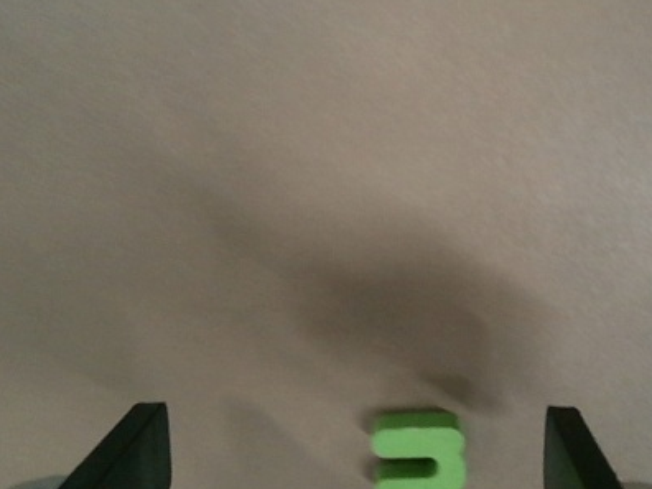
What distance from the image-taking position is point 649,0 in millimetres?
138

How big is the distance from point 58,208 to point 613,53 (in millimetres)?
143

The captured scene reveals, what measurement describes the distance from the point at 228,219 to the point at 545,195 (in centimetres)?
8.0

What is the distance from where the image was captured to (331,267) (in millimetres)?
164

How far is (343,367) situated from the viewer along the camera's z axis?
0.171m

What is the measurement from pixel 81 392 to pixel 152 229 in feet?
0.166

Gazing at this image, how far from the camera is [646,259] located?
15.3cm

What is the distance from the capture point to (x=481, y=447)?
0.172m

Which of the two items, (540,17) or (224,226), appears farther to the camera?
(224,226)

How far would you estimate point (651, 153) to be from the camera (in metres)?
0.147

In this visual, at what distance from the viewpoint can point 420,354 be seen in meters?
0.167

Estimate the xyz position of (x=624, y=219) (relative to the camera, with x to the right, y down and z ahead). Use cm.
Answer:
(7.4, -0.6, 15.2)

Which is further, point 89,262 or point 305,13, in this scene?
point 89,262

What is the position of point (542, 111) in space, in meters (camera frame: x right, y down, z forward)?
(0.052, -0.032, 0.148)

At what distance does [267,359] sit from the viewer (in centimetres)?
17.3

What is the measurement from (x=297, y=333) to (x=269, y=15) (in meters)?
0.080

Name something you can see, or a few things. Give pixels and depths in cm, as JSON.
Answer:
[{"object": "green letter", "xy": [415, 458], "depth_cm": 17.5}]

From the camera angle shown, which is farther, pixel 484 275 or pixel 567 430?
pixel 484 275
